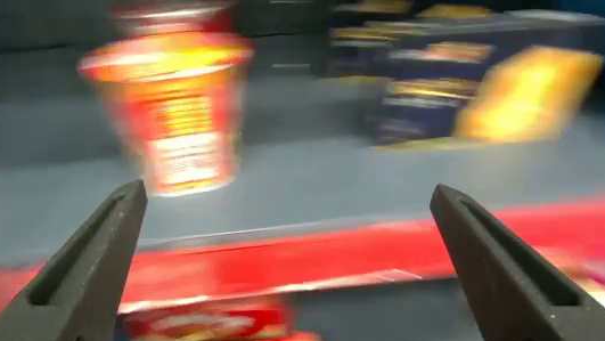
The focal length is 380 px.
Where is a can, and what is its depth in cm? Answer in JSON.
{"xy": [166, 78], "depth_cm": 25.1}
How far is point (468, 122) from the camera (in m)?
0.35
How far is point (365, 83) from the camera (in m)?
0.49
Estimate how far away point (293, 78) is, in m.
0.51
